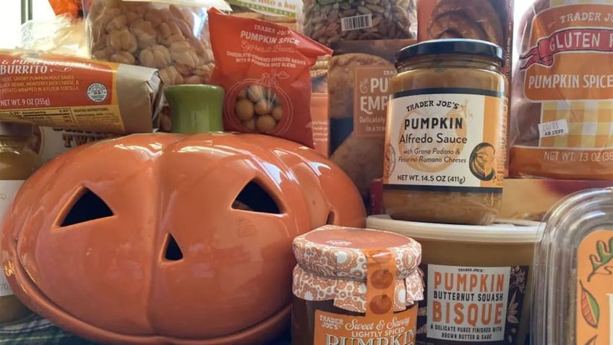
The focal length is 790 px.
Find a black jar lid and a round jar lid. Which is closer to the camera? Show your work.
Black jar lid: pixel (450, 48), depth: about 52.4 cm
Round jar lid: pixel (350, 251), depth: about 45.0 cm
Depths: 45.0 < 52.4
Closer to the camera: round jar lid
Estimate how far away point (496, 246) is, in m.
0.524
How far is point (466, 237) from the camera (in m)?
0.519
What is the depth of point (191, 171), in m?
0.487
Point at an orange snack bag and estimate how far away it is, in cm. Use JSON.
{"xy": [264, 76], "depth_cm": 61.3}
